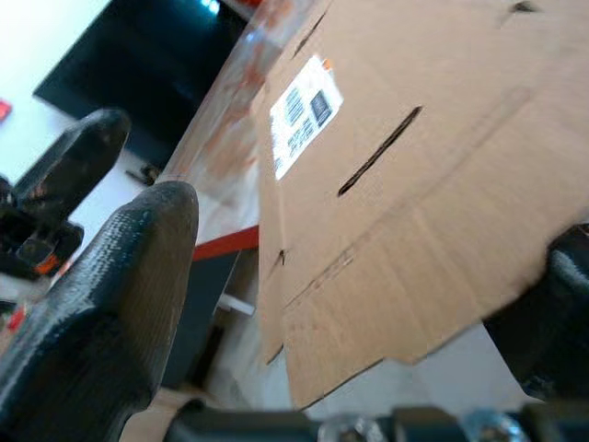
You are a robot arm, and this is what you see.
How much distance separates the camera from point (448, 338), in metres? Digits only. 0.07
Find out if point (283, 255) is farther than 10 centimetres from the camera Yes
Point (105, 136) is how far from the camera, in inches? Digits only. 8
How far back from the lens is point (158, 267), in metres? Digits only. 0.07
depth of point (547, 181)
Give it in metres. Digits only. 0.07
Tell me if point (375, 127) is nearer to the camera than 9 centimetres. No
